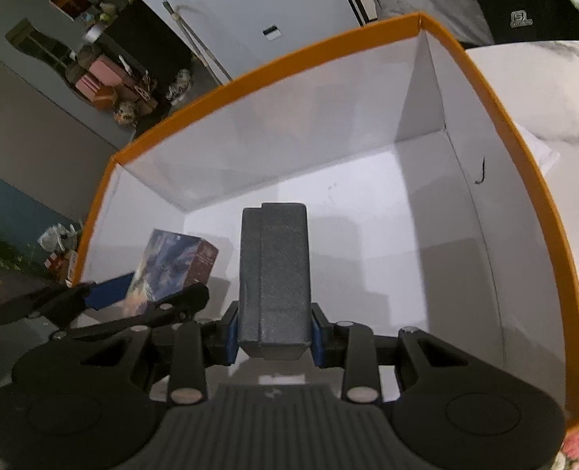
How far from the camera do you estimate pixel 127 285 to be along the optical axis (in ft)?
0.661

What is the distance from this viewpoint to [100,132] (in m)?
2.043

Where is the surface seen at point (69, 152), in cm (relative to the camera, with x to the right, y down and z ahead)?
(-166.7, -64.4, 177.4)

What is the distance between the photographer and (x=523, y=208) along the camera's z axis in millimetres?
87

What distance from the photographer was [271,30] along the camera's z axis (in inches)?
54.46

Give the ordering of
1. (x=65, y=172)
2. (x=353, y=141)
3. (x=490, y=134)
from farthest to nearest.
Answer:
(x=65, y=172) > (x=353, y=141) > (x=490, y=134)

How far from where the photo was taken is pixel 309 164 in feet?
0.867

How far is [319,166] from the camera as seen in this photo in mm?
264

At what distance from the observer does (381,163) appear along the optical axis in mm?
238

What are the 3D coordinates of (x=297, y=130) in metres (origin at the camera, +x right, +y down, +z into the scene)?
(0.007, -0.082, 0.226)

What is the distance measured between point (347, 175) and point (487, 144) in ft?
0.473

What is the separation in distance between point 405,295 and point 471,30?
0.624 m

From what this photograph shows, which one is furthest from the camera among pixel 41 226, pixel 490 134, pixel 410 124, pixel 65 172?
pixel 65 172

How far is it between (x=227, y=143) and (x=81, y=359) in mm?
210

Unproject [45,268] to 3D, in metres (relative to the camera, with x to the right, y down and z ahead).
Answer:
(-1.454, 0.199, 1.346)

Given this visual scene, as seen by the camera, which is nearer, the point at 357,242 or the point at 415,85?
the point at 415,85

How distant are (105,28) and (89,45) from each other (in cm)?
20.9

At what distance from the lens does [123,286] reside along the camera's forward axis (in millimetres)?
197

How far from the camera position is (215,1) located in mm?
1181

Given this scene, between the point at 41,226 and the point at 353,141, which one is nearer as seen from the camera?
the point at 353,141

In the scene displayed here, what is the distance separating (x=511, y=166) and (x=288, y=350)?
0.117m

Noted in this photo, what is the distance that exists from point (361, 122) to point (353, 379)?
0.198 meters
